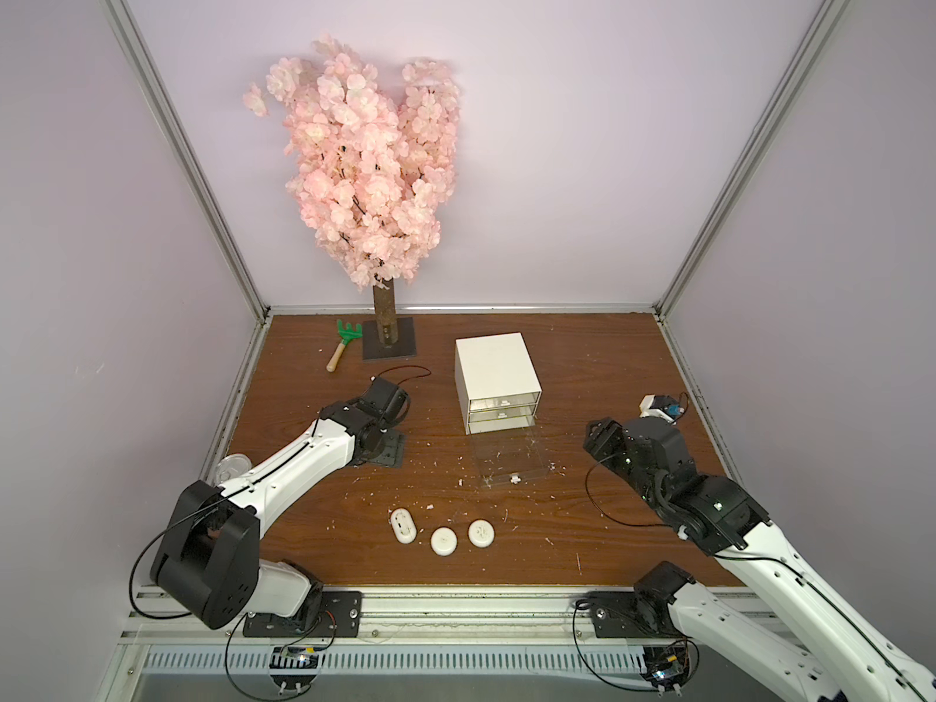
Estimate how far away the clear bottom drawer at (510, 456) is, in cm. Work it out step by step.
Physical span ≈ 16.0 cm
Endpoints: (476, 462), (545, 450)
Span in pixels = √((545 - 476)² + (462 - 450)²) = 70 px
Focal length ≈ 420 px
Depth = focal length × physical span / span in pixels = 420 × 16.0 / 70 = 96.0 cm
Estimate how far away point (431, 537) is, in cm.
82.1
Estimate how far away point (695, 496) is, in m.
0.502
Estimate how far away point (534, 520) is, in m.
0.856
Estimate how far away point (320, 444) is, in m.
0.556
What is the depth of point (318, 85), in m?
0.592
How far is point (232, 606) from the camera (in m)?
0.443
